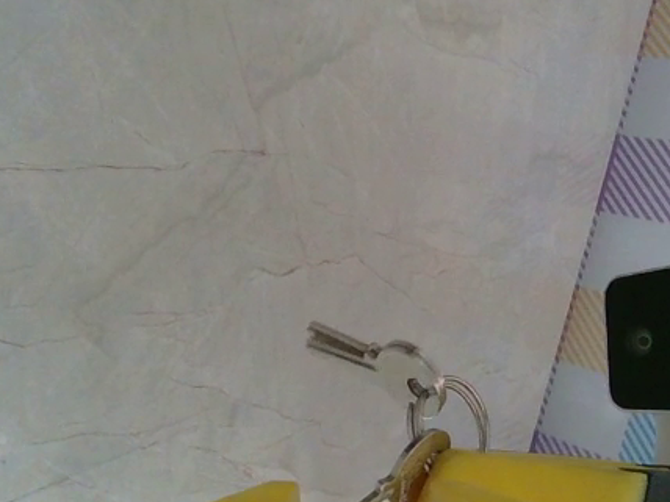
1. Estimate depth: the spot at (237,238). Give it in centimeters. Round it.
roughly 23 cm
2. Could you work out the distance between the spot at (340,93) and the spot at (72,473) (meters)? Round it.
roughly 0.18 m
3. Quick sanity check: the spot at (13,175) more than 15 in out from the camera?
nope
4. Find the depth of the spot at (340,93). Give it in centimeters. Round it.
roughly 26 cm
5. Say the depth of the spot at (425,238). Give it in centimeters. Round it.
roughly 35 cm
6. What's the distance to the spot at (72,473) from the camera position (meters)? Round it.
roughly 0.20 m
